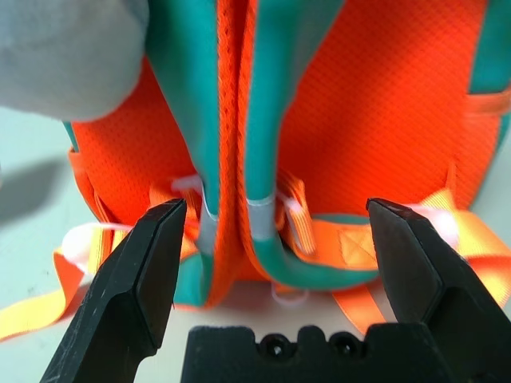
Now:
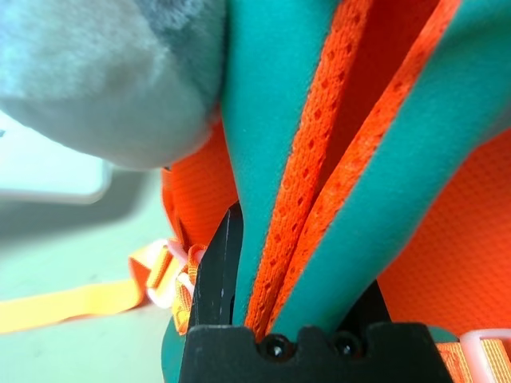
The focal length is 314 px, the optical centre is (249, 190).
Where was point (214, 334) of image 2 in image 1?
on the gripper
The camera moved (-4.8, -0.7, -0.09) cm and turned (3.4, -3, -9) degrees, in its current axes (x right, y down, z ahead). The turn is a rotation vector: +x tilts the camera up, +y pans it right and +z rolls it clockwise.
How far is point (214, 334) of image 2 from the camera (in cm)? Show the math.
In image 1: it moves with the camera, so can't triangulate
Estimated depth ≈ 6.1 cm
